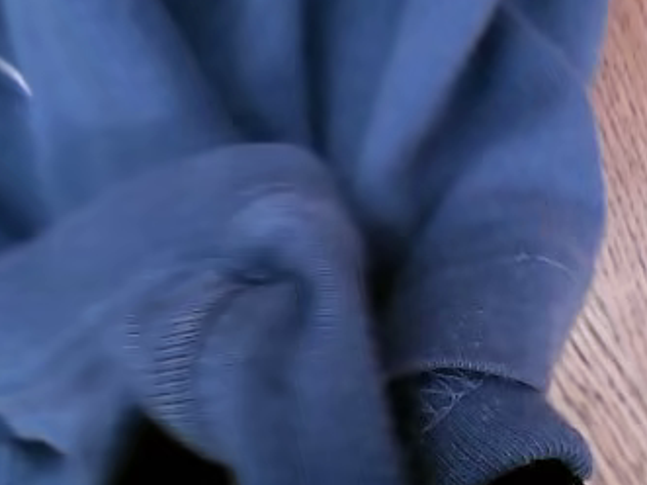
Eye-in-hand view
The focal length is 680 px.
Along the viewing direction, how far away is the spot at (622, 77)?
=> 161mm from the camera.
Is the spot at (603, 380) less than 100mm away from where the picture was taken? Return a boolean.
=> false
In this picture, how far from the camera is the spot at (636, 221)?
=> Around 171mm.
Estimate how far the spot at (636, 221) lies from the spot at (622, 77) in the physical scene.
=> Just about 39mm.
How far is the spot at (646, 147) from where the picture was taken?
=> Somewhere near 165mm.
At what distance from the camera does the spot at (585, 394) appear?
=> Roughly 185mm from the viewpoint.
